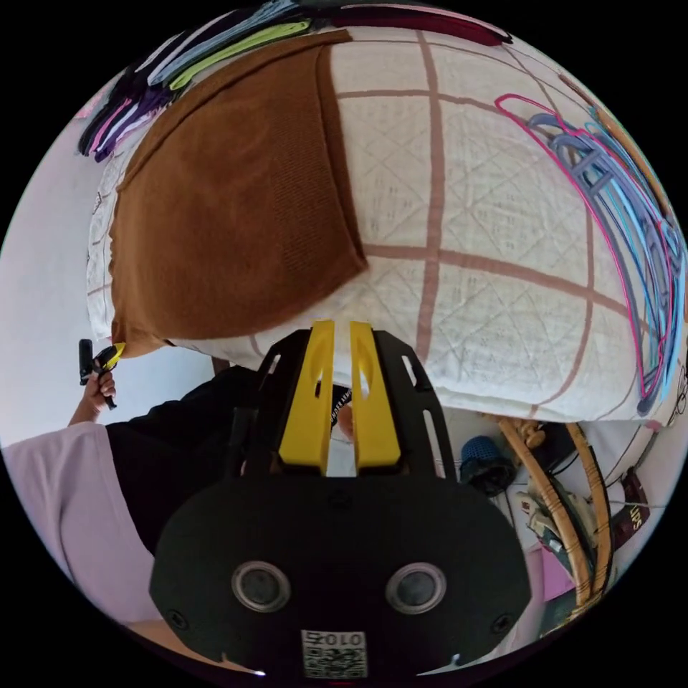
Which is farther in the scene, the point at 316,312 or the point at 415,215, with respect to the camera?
the point at 316,312

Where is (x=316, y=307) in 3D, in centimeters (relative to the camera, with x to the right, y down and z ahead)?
(-3.2, -4.7, 21.9)

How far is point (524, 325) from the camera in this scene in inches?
5.91

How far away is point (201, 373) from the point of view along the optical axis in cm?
125.8

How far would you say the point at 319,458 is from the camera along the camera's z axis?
0.198 ft

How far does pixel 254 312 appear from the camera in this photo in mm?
219

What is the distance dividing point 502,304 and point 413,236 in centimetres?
10.7

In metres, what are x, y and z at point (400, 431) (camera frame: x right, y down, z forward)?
(0.020, 0.029, 0.067)

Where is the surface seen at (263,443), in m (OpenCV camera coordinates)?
(-0.028, 0.032, 0.062)

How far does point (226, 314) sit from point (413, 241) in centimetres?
22.8

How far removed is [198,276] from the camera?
0.21 meters

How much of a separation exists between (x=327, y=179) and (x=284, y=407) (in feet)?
0.67

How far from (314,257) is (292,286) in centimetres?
3.8

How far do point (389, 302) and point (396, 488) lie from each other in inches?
6.63

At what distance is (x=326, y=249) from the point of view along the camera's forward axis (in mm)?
181

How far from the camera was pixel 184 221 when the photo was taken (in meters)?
0.19

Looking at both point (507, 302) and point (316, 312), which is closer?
point (507, 302)

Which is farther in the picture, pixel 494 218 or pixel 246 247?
pixel 246 247

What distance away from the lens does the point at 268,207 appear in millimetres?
169

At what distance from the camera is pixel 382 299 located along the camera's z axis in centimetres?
19.1

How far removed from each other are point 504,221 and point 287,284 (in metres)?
0.23
